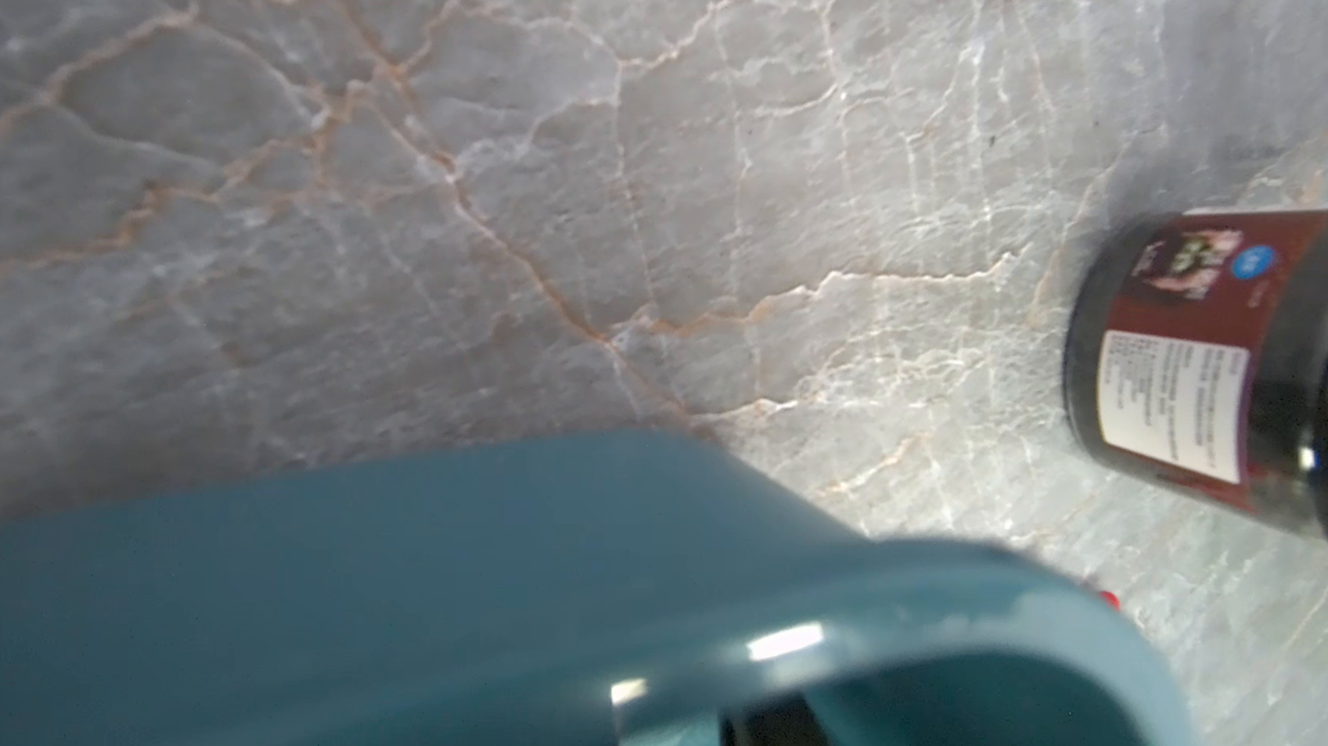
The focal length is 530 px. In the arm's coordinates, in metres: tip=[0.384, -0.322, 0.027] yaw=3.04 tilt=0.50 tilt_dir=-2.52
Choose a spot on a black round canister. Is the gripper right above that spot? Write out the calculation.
Black round canister: pixel (1236, 377)
Spot straight below the gripper: (642, 602)
Offset right in the image ≈ 0.115 m
Offset up in the image ≈ 0.040 m
Image right, in the arm's axes = (cos(yaw), sin(yaw)) = (cos(3.04), sin(3.04)) = (-0.995, 0.101)
Image up, in the arm's axes = (-sin(yaw), cos(yaw)) = (-0.101, -0.995)
Move = offset right * image right + offset up * image up = 0.115 * (-0.995, 0.101) + 0.040 * (-0.101, -0.995) = (-0.118, -0.028) m
Goal = tip + move = (0.384, -0.322) + (-0.118, -0.028) = (0.266, -0.350) m
Length of the move = sqrt((-0.118)^2 + (-0.028)^2) = 0.121 m
Lined up (within 0.02 m)? 0.121 >= 0.02, so no
